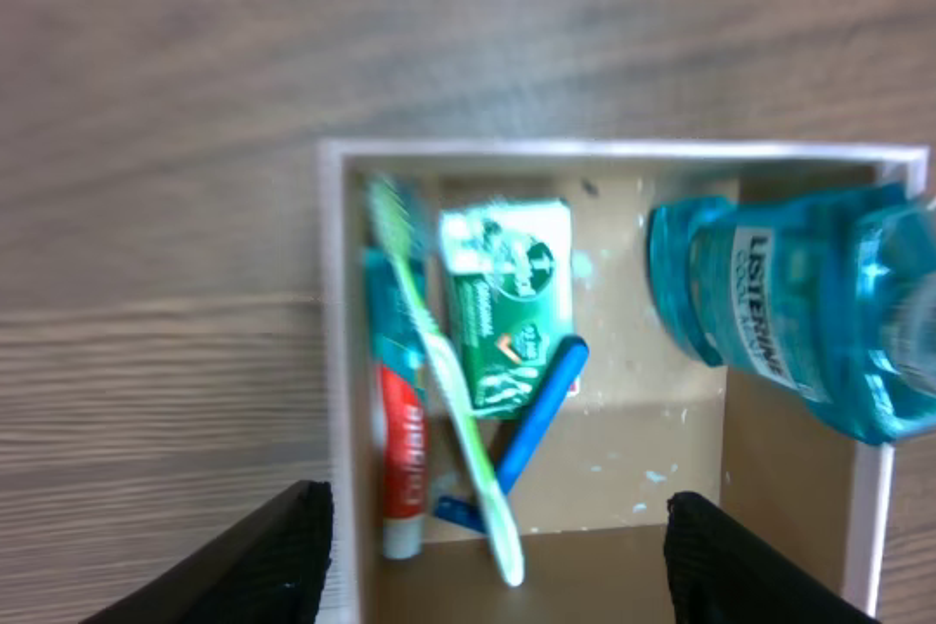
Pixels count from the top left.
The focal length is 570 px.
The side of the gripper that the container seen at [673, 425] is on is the right.
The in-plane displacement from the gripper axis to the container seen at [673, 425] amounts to 9.0 cm right and 10.3 cm down.
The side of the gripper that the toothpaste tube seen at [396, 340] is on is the left.
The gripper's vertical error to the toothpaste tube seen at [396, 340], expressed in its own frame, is 3.8 cm down.
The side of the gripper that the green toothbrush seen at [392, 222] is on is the left.
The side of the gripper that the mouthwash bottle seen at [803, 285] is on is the right.
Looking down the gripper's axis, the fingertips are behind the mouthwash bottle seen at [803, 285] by 7.8 cm.
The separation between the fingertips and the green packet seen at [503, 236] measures 14.3 cm.
